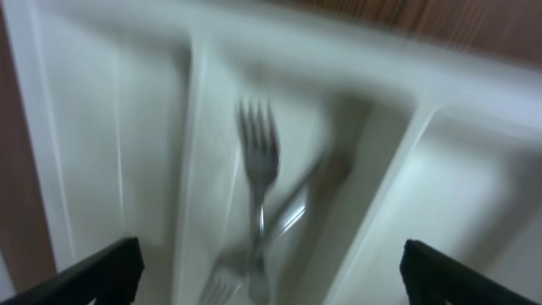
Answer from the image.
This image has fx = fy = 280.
Prompt: In 3D, how far are the fingertips from the fork at (257, 127)?
(A) 0.926 meters
(B) 0.215 meters
(C) 0.104 meters
(D) 0.446 meters
Response: (C)

